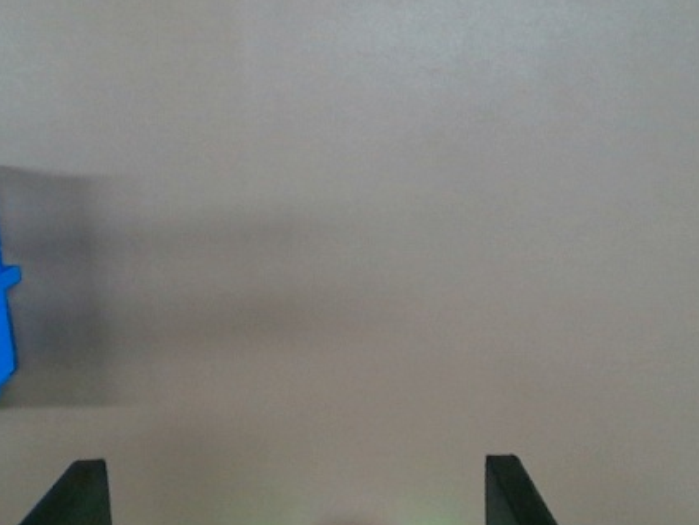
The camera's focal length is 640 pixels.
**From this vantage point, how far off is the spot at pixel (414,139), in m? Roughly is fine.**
0.67 metres.

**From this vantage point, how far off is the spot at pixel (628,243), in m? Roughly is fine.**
0.70 metres.

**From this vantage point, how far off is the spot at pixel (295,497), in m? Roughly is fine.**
0.78 metres.

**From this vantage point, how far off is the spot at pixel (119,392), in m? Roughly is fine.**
0.75 metres.

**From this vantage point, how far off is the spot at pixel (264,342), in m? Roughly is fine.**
0.73 metres.

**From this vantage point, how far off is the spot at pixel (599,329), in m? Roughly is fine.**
0.72 metres.

